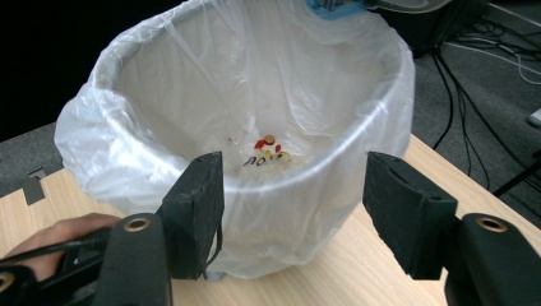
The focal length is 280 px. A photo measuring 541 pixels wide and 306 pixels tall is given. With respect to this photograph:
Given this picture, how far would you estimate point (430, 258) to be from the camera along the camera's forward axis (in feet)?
0.235

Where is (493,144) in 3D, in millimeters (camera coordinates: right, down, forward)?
(1013, -37, 1250)

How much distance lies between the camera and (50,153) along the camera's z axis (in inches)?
48.59

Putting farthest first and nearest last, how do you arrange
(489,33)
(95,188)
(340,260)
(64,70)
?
1. (489,33)
2. (64,70)
3. (340,260)
4. (95,188)

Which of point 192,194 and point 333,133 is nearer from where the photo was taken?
point 192,194

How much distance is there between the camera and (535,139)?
1262mm

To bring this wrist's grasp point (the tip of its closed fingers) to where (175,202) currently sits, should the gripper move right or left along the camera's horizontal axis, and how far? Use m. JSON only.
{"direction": "left", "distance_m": 0.032}

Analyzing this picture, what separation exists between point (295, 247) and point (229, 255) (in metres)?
0.054

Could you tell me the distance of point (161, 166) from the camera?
0.144 metres

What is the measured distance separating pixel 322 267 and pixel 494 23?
7.453 feet

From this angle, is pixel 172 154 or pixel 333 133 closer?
pixel 172 154

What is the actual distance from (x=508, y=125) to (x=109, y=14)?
5.919ft

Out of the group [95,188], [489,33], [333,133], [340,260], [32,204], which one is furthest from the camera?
[489,33]

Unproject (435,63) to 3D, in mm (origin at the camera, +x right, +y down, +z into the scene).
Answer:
(948, -514, 1576)

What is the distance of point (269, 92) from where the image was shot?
0.343 meters

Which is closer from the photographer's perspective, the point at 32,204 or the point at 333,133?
the point at 333,133

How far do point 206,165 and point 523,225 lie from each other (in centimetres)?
48.0

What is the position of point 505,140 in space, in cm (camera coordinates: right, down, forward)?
(107.9, -5.4, 125.8)

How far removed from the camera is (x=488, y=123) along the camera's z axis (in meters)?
1.320

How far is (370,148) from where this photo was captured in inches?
6.68

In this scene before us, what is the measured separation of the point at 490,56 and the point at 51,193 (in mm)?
2110

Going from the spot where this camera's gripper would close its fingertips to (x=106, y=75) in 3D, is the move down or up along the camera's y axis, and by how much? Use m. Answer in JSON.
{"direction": "up", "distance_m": 0.059}

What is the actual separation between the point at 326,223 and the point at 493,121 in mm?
1519

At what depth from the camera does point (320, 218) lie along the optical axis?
0.208 metres

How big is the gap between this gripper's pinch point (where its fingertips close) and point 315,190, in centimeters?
4.7

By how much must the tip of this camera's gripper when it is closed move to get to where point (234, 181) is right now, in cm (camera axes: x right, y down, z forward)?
(-2.7, 0.8, 2.9)

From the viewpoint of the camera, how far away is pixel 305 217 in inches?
6.76
